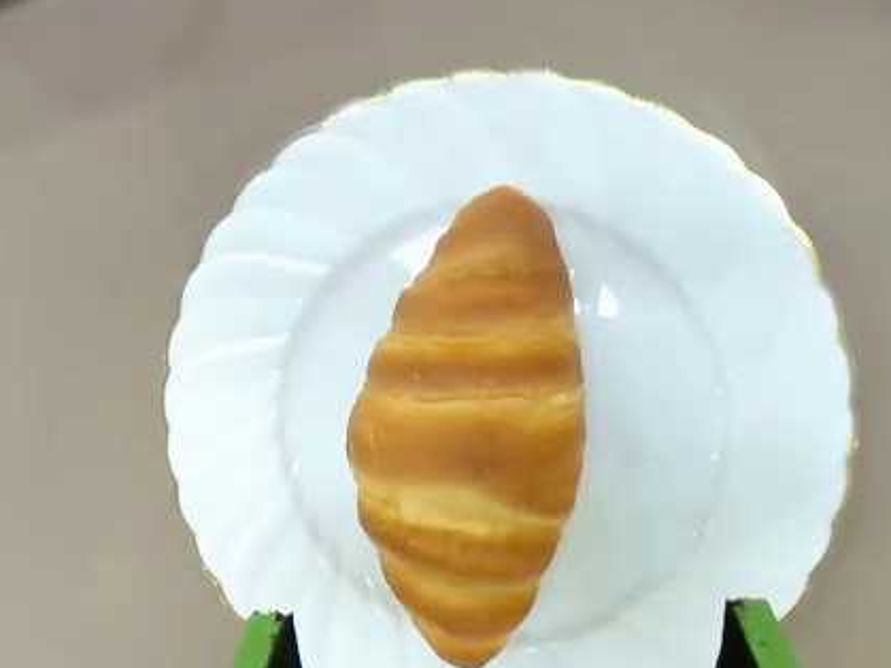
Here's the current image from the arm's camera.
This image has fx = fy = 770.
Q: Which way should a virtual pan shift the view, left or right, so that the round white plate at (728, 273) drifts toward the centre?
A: right
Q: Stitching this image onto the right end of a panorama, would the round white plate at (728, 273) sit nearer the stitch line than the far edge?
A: no
